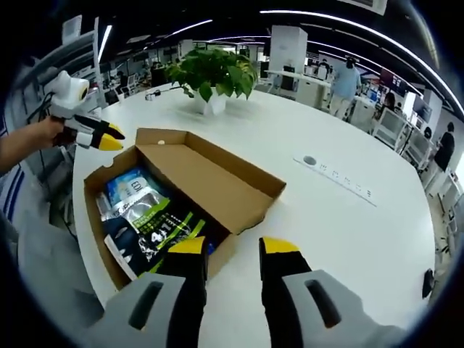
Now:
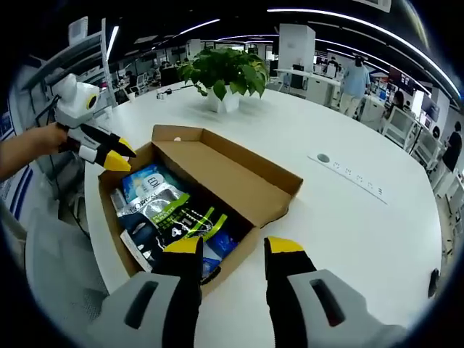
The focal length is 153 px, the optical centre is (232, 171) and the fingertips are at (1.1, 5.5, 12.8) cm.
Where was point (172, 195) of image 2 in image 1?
[154, 199]
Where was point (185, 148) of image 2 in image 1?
[169, 151]
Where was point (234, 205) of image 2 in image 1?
[211, 211]
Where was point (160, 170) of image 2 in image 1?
[143, 174]
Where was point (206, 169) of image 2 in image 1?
[187, 173]
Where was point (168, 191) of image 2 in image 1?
[150, 196]
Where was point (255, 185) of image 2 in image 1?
[237, 189]
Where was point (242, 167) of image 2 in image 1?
[225, 170]
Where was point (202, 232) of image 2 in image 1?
[180, 238]
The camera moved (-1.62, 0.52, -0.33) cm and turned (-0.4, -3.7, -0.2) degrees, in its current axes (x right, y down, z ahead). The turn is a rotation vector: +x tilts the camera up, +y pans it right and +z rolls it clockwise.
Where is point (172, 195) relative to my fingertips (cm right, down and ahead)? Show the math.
Same point in image 1: (154, 199)
Lens distortion: small
Corrected for the turn = (154, 199) rotated by (0.4, 3.7, 0.2) degrees = (166, 197)
Disparity in x = 166 - 172 = -6 px, too small to triangulate
Estimated depth: about 24.5 cm
Right of the camera: about -10.2 cm
Down from the camera: about 4.2 cm
Offset = (right, down, depth) - fingertips = (-10.2, 4.2, 24.5) - (1.1, 5.5, 12.8) = (-11.3, -1.3, 11.7) cm
Is that point where the fingertips would close? no
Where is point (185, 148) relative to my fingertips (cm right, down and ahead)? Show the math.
Same point in image 1: (169, 151)
Lens distortion: small
Corrected for the turn = (169, 151) rotated by (0.4, 3.7, 0.2) degrees = (180, 150)
Disparity in x = 180 - 185 = -5 px, too small to triangulate
Estimated depth: about 33.6 cm
Right of the camera: about -10.7 cm
Down from the camera: about -5.2 cm
Offset = (right, down, depth) - fingertips = (-10.7, -5.2, 33.6) - (1.1, 5.5, 12.8) = (-11.8, -10.7, 20.8) cm
Is that point where the fingertips would close? no
